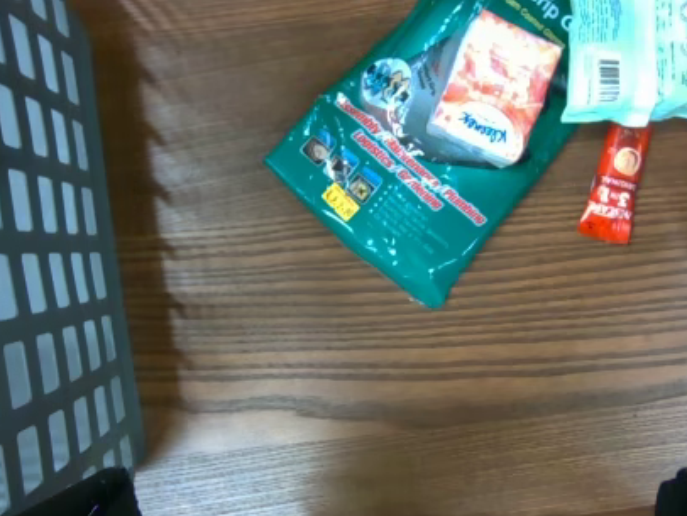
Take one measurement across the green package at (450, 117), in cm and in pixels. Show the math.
True span ≈ 12.6 cm
Opposite edges: (369, 55), (535, 182)
Span in pixels = √((535 - 369)² + (182 - 55)²) = 209 px
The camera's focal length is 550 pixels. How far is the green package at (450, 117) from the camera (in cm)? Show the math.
Depth = focal length · true span / span in pixels = 550 · 12.6 / 209 = 33.2 cm
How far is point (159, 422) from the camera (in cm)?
37.0
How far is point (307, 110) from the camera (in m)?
0.349
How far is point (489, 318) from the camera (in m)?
0.364
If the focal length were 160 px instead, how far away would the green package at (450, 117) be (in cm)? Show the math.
Depth = focal length · true span / span in pixels = 160 · 12.6 / 209 = 9.6 cm
